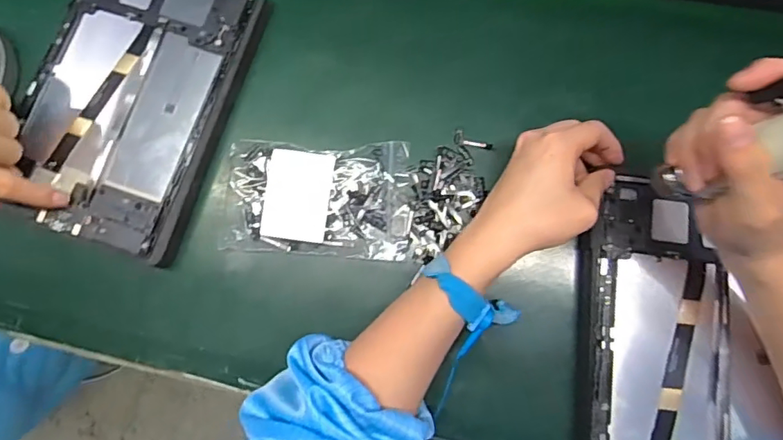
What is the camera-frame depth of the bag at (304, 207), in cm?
42.7
